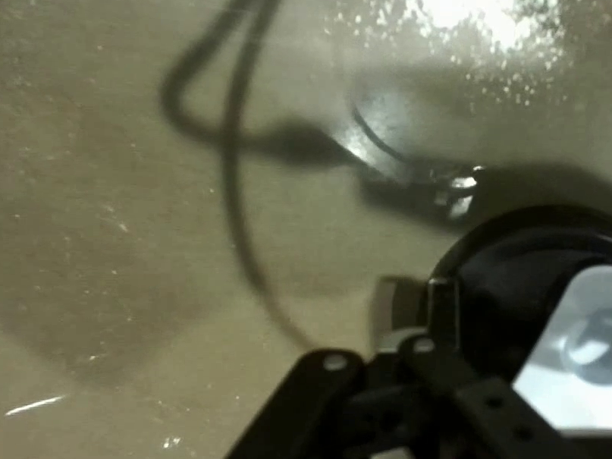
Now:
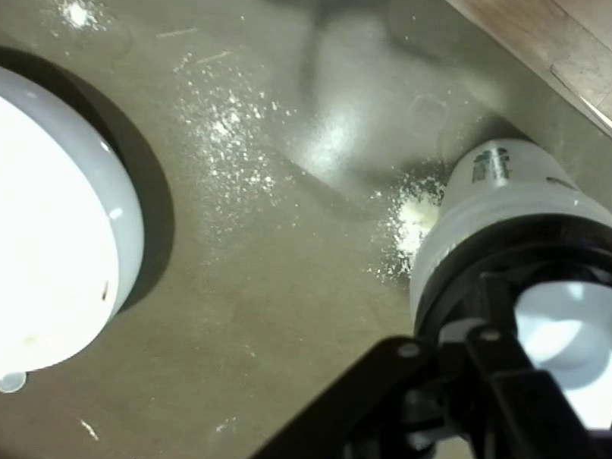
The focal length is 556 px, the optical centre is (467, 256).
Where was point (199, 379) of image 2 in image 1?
[32, 284]
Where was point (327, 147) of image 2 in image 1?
out of view
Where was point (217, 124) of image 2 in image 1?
out of view
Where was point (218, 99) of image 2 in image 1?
out of view
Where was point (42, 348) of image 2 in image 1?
out of view
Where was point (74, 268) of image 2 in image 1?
out of view
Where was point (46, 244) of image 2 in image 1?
out of view
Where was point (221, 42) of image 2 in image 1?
out of view
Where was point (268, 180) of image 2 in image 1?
out of view
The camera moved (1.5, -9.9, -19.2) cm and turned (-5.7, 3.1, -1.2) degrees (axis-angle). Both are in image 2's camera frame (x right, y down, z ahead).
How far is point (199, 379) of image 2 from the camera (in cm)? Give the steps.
Match in image 1: (32, 284)
Lens distortion: small
With the camera's turn undone = (32, 284) rotated by (5.7, -3.1, 1.2) degrees = (-19, 219)
Disparity in x = -19 - 199 = -218 px
Pixels from centre = -19 - 467 = -486 px
Depth = (focal length * move right - pixels from centre * move ahead) / disparity = (556 * 1.5 - (-486) * (-19.2)) / (-218) = (834 - 9331.2) / (-218) = -8497.2 / (-218) = 39.0 cm
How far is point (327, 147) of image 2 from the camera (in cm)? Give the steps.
Match in image 1: out of view, so can't triangulate
Depth by eye: about 31.7 cm
